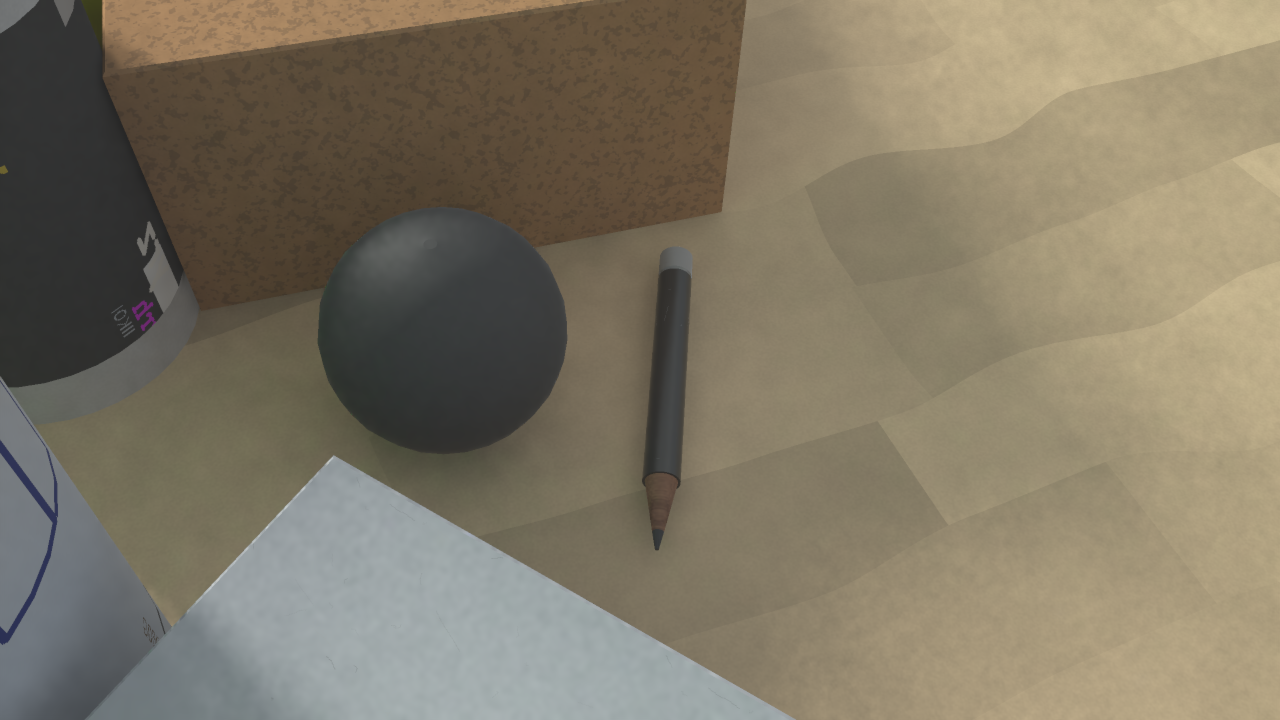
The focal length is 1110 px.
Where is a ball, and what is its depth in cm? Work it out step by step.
Location: (442, 330)
Edges: (318, 330), (566, 330)
Span in the image = 566 - 318 = 248 px
Real span ≈ 5.4 cm
Depth = focal length · real span / span in the image = 1110 · 5.4 / 248 = 24.2 cm
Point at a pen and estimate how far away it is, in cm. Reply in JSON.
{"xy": [667, 387], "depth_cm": 27.3}
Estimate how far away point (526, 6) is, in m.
0.256
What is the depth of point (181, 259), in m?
0.280
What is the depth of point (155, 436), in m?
0.271
